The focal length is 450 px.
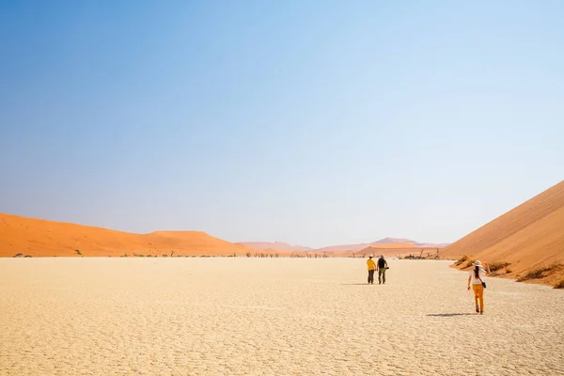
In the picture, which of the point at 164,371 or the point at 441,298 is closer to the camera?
the point at 164,371

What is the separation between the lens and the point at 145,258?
248 feet

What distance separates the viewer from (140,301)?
1700 centimetres

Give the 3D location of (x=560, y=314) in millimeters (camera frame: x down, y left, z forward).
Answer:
(3803, -8384, 13500)

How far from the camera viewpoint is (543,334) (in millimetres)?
10578

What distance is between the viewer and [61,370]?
25.1 feet

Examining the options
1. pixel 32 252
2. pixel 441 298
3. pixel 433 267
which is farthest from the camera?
pixel 32 252

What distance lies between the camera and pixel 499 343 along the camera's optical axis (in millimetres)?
9562

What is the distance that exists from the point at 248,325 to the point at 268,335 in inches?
54.9

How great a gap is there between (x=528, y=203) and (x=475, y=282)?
2398 inches

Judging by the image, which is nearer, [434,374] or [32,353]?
[434,374]

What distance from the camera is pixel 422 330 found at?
11.1 m

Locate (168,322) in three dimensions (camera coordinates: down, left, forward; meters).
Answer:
(3.72, 3.12, 12.37)

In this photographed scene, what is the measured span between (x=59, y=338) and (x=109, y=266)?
35330 mm

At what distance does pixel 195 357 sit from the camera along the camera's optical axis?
854 cm

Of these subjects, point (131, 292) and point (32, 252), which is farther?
point (32, 252)

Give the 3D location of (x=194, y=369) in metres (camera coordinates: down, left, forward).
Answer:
(3.12, 1.51, 7.70)

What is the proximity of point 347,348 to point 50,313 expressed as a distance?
32.0ft

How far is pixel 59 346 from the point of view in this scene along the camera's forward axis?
9516mm

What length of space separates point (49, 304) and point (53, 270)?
21.9 metres

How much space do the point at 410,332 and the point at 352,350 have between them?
253 centimetres

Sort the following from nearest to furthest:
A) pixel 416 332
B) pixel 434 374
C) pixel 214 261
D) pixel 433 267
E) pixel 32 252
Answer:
pixel 434 374
pixel 416 332
pixel 433 267
pixel 214 261
pixel 32 252

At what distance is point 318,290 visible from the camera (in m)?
21.4
